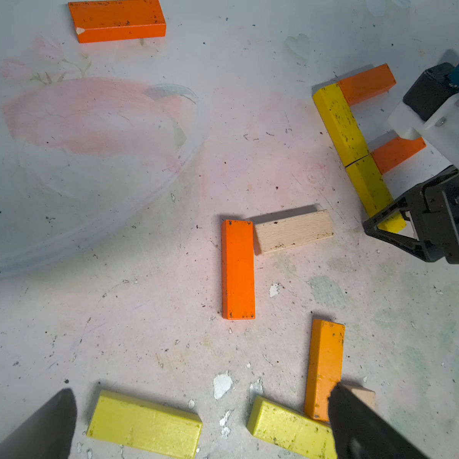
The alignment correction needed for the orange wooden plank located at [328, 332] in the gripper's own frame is 12.5 cm right and 10.2 cm down.
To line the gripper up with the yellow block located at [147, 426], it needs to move 4.5 cm left.
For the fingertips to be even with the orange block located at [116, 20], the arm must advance 25.4 cm.
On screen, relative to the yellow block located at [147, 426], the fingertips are higher.
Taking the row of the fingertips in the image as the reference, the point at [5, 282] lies above it.
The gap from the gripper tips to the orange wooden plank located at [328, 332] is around 20.6 cm.
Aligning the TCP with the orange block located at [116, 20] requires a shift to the left.
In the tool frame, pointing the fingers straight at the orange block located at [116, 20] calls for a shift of 8.4 cm left and 15.6 cm up.
